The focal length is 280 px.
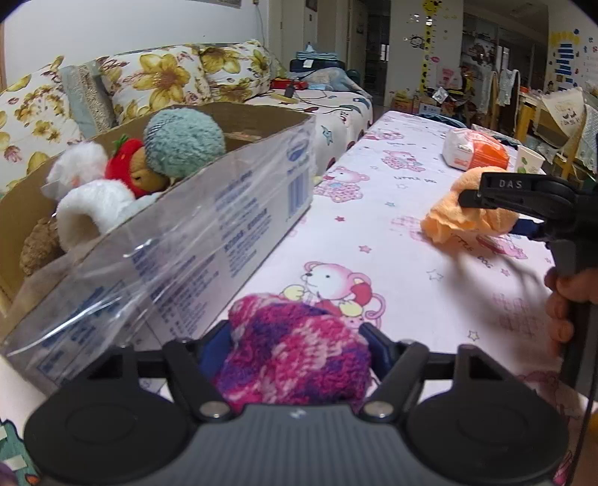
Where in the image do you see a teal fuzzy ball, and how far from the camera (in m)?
(183,144), 0.181 m

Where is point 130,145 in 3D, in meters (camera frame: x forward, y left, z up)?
(0.182, 0.133, 0.095)

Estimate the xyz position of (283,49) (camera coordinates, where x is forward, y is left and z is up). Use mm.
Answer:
(2215, 126, 2151)

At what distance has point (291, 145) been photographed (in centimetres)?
19.5

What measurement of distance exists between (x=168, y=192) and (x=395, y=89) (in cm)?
404.1

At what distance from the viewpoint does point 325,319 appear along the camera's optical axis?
0.12 metres

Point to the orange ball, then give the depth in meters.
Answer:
[464,221], 0.204 meters

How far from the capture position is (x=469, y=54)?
260.0 centimetres

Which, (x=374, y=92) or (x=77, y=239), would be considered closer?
(x=77, y=239)

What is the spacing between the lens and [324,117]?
3.121ft

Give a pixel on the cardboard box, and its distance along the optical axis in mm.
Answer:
(209, 224), 140 mm

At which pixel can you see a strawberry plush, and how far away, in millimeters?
[125,165], 179 millimeters

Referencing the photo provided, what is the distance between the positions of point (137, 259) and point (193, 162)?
4.57 inches

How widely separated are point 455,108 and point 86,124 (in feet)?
12.69

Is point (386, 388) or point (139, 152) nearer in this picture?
point (386, 388)

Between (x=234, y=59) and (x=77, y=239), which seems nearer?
(x=77, y=239)

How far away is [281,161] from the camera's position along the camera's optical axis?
0.620 ft

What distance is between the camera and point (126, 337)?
0.340ft

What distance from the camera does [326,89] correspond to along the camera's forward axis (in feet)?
4.83

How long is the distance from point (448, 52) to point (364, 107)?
8.905ft

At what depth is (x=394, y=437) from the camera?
0.05 m
